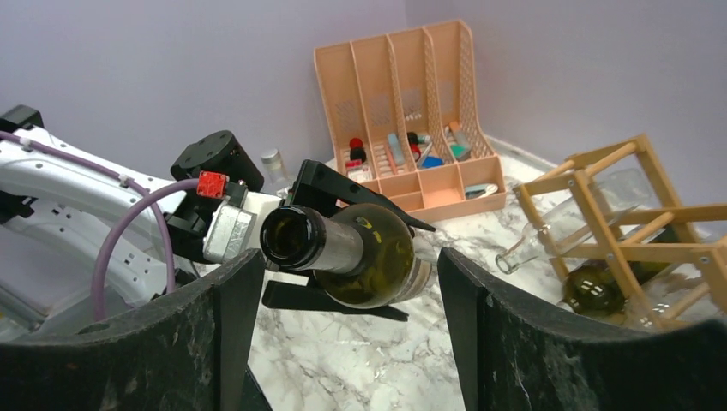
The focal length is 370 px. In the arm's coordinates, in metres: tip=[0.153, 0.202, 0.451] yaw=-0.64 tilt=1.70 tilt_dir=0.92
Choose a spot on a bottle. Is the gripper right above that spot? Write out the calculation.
Bottle: pixel (354, 246)
Where the gripper would land: below the image
Error right in the image ≈ -0.008 m
Error up in the image ≈ 0.048 m
Image right, in the arm's axes = (cos(yaw), sin(yaw)) = (cos(-0.64), sin(-0.64)) = (0.802, -0.597)
Image up, in the arm's axes = (-sin(yaw), cos(yaw)) = (0.597, 0.802)
Move = error right × image right + error up × image up = -0.008 × (0.802, -0.597) + 0.048 × (0.597, 0.802) = (0.022, 0.043) m
Goal = tip + move = (0.153, 0.202) + (0.022, 0.043) = (0.175, 0.245) m
Distance to move = √(0.022² + 0.043²) = 0.048 m
Lined up (within 0.02 m)? 0.048 ≥ 0.02, so no
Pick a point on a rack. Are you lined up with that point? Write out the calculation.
Rack: pixel (571, 175)
Where the gripper would land: below the image
Error right in the image ≈ 0.230 m
Error up in the image ≈ 0.265 m
Image right, in the arm's axes = (cos(yaw), sin(yaw)) = (cos(-0.64), sin(-0.64)) = (0.802, -0.597)
Image up, in the arm's axes = (-sin(yaw), cos(yaw)) = (0.597, 0.802)
Move = error right × image right + error up × image up = 0.230 × (0.802, -0.597) + 0.265 × (0.597, 0.802) = (0.343, 0.075) m
Goal = tip + move = (0.153, 0.202) + (0.343, 0.075) = (0.496, 0.277) m
Distance to move = √(0.343² + 0.075²) = 0.351 m
Lined up (within 0.02 m)? 0.351 ≥ 0.02, so no
